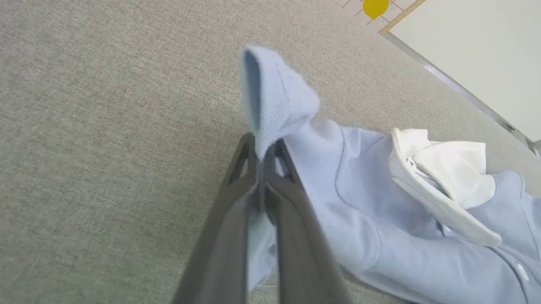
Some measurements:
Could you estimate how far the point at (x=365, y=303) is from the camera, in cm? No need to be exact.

20 centimetres

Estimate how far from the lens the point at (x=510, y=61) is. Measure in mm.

1110 millimetres

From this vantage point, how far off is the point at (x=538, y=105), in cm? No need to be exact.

128 centimetres

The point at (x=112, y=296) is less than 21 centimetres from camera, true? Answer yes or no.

Yes

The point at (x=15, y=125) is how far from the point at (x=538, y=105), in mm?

1759 millimetres

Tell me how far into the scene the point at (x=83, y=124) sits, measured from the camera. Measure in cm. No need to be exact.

14 centimetres

